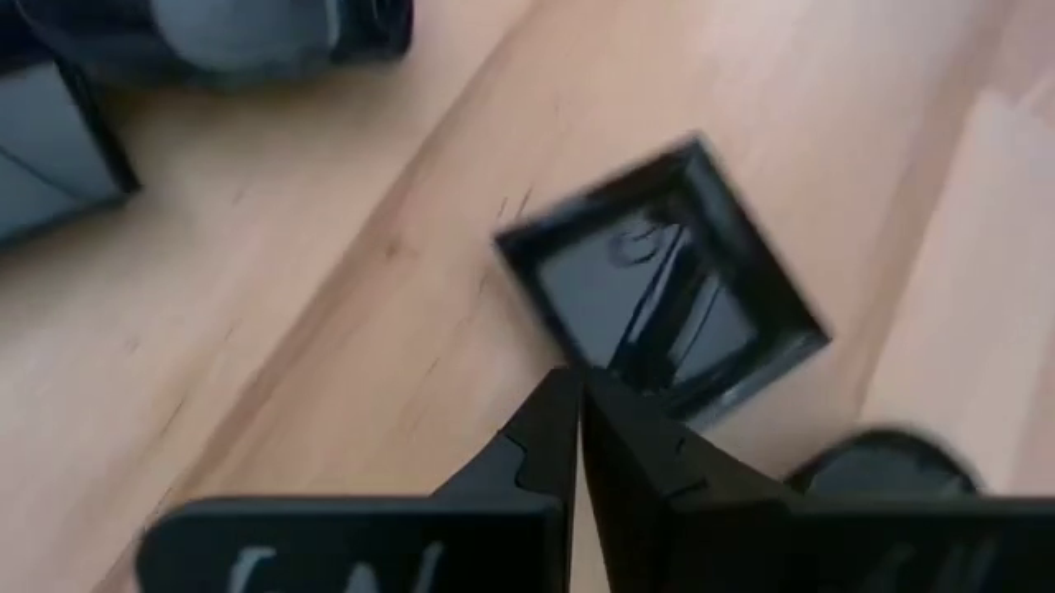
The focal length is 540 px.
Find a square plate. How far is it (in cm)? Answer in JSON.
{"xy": [668, 297], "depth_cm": 13.9}
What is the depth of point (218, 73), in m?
0.13
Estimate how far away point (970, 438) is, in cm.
14.8
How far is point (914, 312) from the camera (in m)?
0.15
